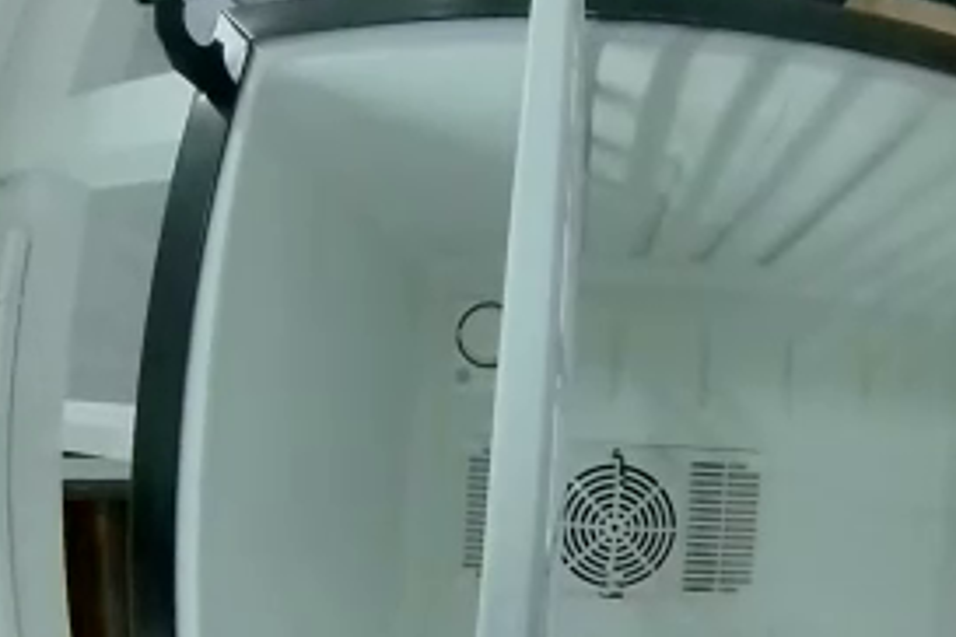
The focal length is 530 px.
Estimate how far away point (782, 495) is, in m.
0.331
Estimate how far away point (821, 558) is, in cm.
32.5
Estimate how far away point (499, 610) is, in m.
0.090
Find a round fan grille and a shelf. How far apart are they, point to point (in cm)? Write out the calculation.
Round fan grille: at (614, 523), depth ≈ 33.6 cm
Shelf: at (527, 365), depth ≈ 9.3 cm
Gap in the image plane ≈ 11.1 cm
Depth gap = 33.6 − 9.3 = 24.3 cm
Straight-line distance = √(gap in the image plane² + depth gap²) = √(11.1² + 24.3²) = 26.7 cm
